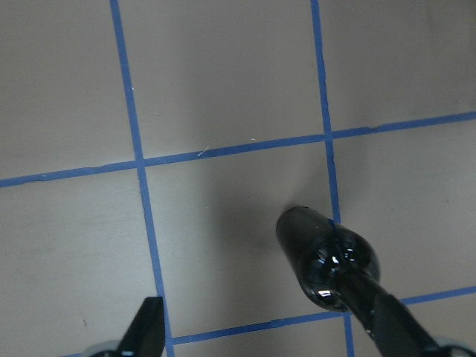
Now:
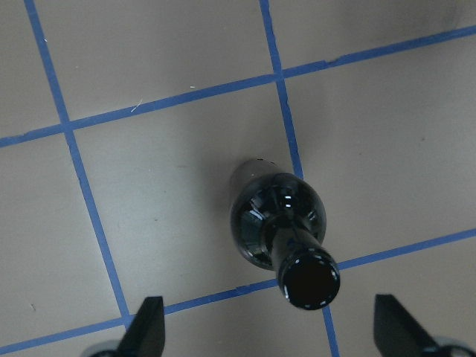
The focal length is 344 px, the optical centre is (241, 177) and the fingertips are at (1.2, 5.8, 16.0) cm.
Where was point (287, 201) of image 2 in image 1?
[350, 253]
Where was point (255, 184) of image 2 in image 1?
[321, 237]
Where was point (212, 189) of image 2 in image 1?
[260, 229]
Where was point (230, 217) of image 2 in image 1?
[293, 260]
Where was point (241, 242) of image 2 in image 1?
[306, 282]
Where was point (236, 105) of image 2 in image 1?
[289, 158]
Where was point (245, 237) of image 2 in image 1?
[312, 280]
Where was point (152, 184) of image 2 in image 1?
[208, 220]
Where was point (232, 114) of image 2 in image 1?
[284, 166]
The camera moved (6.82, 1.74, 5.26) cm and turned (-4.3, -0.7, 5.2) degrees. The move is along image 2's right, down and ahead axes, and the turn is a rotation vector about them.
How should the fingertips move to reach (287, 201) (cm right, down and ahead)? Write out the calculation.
In image 1: (350, 253)
Lens distortion: small
With the camera's turn undone = (350, 253) rotated by (4.3, 0.7, -5.2) degrees = (358, 216)
Parallax in x = 358 - 287 = 71 px
Pixels from centre = 358 - 241 = 117 px
Depth = (focal length * move right - pixels from centre * move ahead) / parallax = (344 * 6.82 - 117 * 5.26) / 71 = (2346.08 - 615.42) / 71 = 1730.66 / 71 = 24.4 cm
Right of the camera = (x - centre x) * depth / focal length = (287 - 241) * 24.4 / 344 = 3.3 cm
Down from the camera = (y - centre y) * depth / focal length = (201 - 177) * 24.4 / 344 = 1.7 cm
From the fingertips = (right, down, depth) - fingertips = (3.3, 1.7, 24.4) - (1.2, 5.8, 16.0) = (2.1, -4.1, 8.4) cm
Would the fingertips close on that exact spot? no
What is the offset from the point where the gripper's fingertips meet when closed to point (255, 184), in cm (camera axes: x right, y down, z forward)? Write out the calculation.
In image 1: (321, 237)
Lens distortion: small
With the camera's turn undone = (321, 237) rotated by (4.3, 0.7, -5.2) degrees = (329, 203)
Parallax in x = 329 - 255 = 74 px
Pixels from centre = 329 - 241 = 88 px
Depth = (focal length * move right - pixels from centre * move ahead) / parallax = (344 * 6.82 - 88 * 5.26) / 74 = (2346.08 - 462.88) / 74 = 1883.2 / 74 = 25.4 cm
Right of the camera = (x - centre x) * depth / focal length = (255 - 241) * 25.4 / 344 = 1.0 cm
Down from the camera = (y - centre y) * depth / focal length = (184 - 177) * 25.4 / 344 = 0.5 cm
From the fingertips = (right, down, depth) - fingertips = (1.0, 0.5, 25.4) - (1.2, 5.8, 16.0) = (-0.2, -5.3, 9.4) cm
Would the fingertips close on that exact spot? no
